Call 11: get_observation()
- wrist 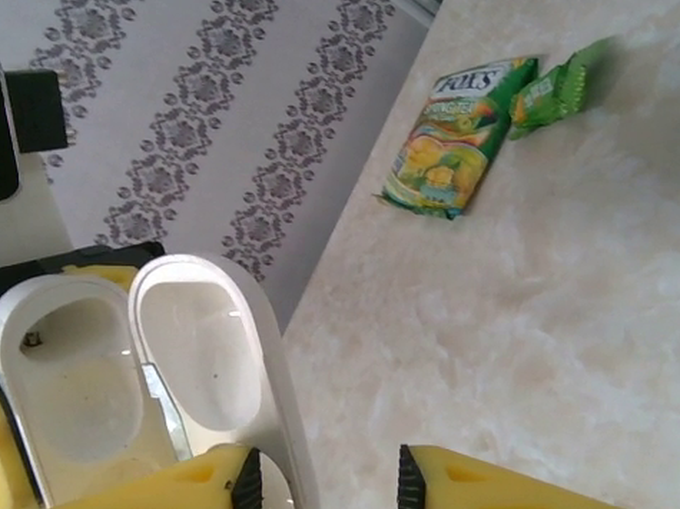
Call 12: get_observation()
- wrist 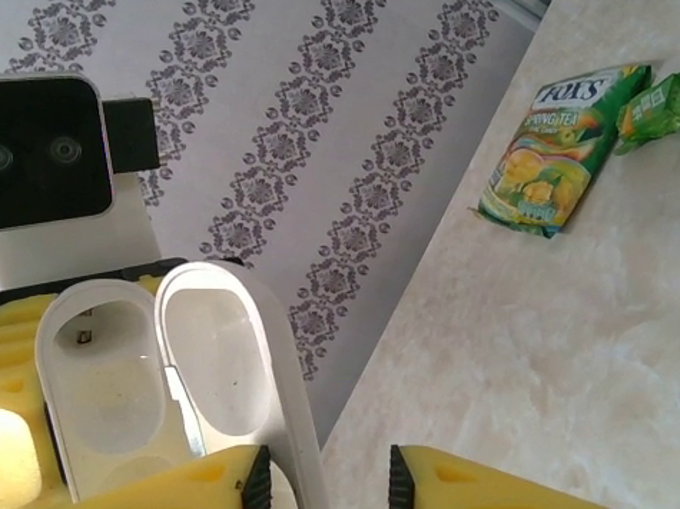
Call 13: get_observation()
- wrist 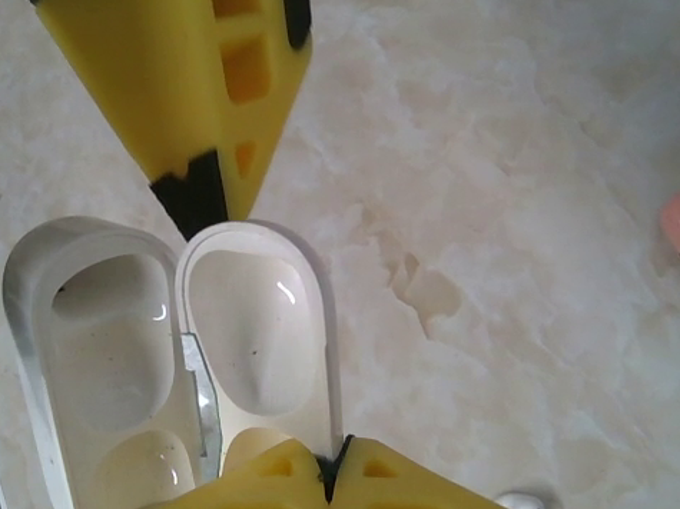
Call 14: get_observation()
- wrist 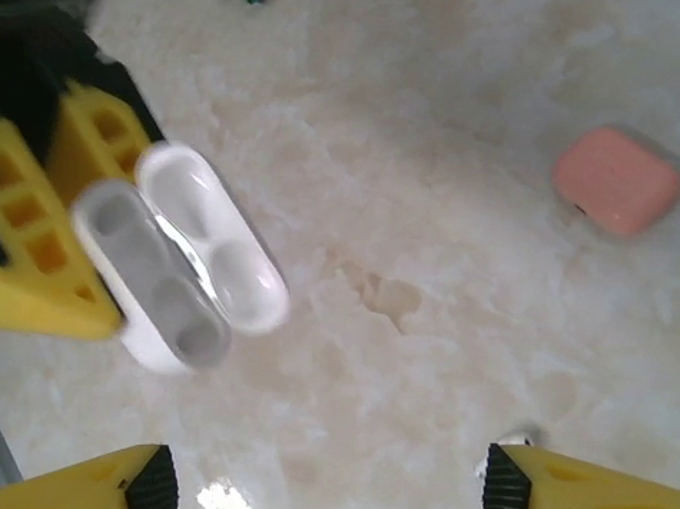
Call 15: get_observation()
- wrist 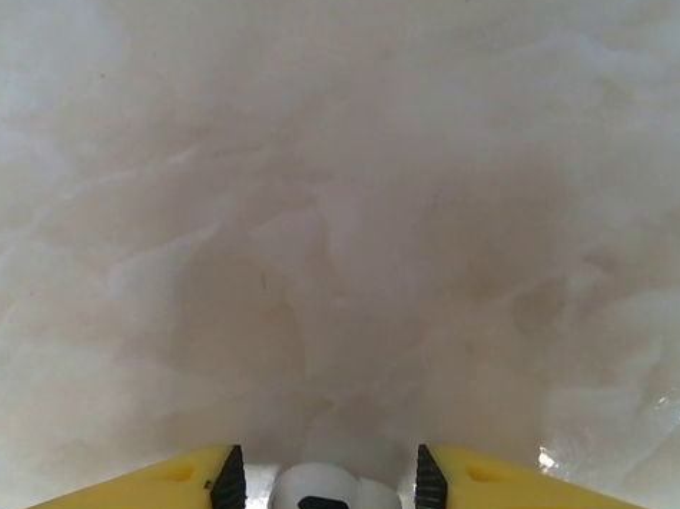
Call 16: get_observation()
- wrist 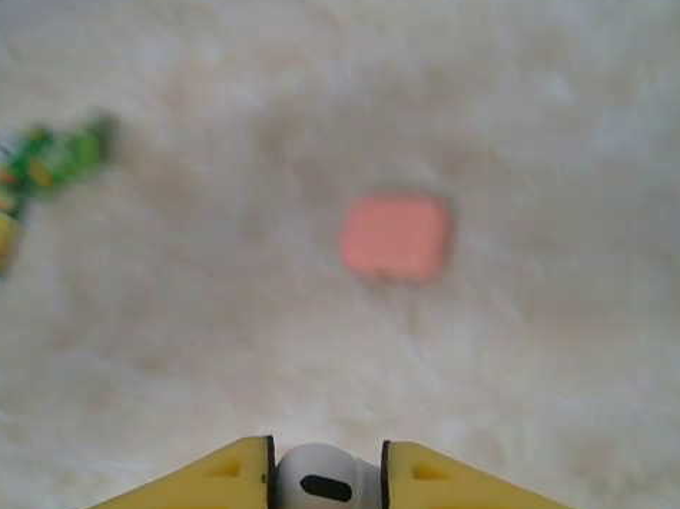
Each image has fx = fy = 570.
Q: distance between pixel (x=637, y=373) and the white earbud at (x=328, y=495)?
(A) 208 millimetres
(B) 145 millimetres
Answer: A
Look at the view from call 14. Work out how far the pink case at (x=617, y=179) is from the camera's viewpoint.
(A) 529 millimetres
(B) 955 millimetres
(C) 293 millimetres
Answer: C
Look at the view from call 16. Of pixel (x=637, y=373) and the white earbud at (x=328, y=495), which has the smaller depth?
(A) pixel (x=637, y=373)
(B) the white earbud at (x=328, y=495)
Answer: B
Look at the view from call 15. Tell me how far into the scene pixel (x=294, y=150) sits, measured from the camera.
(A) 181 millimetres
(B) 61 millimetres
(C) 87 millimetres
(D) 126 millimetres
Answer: C
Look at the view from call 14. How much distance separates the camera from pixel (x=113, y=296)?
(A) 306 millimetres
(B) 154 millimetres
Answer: B
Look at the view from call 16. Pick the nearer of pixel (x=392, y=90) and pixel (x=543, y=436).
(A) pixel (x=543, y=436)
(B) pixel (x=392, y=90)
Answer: A
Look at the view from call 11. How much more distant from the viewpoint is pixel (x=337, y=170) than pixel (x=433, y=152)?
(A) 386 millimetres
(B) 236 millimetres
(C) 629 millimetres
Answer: B
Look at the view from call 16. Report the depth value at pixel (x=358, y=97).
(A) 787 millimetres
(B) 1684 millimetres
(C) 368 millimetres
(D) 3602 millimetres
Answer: C
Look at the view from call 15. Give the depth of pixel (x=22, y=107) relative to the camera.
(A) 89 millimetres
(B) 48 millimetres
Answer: A
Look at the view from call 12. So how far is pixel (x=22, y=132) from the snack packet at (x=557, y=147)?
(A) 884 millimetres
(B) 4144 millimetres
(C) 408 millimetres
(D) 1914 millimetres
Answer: C
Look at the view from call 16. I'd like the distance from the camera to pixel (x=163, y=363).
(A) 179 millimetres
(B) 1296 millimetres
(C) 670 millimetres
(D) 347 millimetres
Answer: D
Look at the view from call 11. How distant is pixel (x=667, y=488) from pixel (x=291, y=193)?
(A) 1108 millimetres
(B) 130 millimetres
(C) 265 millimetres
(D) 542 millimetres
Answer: D
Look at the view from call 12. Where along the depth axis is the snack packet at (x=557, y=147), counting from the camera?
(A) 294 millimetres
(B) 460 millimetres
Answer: B
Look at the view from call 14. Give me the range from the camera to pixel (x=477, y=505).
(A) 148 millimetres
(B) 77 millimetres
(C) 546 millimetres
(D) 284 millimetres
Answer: D
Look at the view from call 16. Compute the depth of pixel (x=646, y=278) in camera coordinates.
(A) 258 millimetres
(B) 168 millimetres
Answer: A
